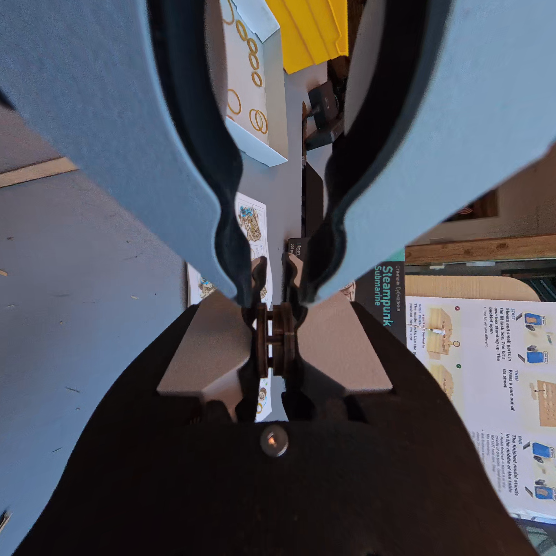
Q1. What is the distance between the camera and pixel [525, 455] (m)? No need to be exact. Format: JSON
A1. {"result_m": 0.32}

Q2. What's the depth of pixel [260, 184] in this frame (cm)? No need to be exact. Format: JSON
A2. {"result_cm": 34}

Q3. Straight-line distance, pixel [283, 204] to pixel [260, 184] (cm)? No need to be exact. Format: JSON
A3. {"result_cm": 6}

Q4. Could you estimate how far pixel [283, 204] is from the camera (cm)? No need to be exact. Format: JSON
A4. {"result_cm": 39}

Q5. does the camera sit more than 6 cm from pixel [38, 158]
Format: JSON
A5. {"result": true}

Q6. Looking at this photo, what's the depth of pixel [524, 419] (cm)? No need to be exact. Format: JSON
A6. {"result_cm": 33}

